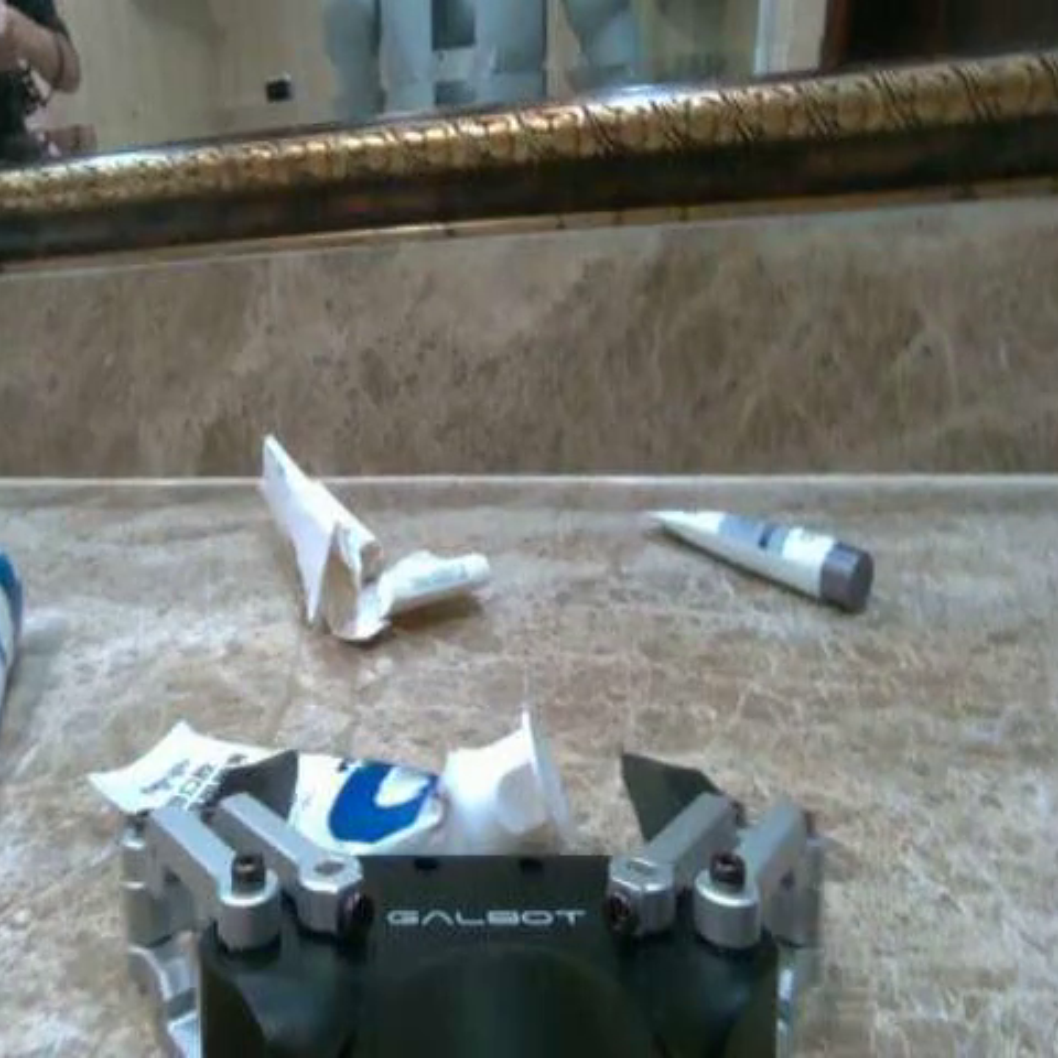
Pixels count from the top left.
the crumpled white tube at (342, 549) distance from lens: 0.330 metres
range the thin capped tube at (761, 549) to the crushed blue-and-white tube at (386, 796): 0.222 metres
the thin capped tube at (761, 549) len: 0.090 metres
